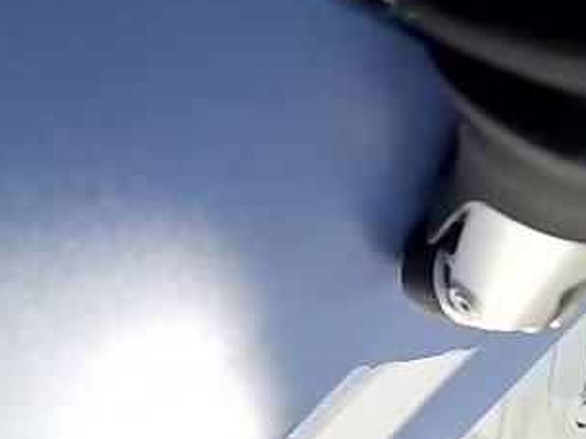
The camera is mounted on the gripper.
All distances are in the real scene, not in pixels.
Measured point to point, pixel [492, 222] and pixel [126, 174] are 1.9 in apart.
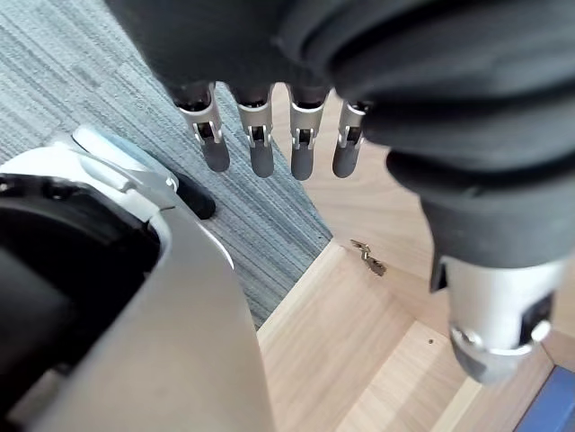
Measured point to point, pixel [377, 219] and pixel [321, 276] are 11.1 in apart.
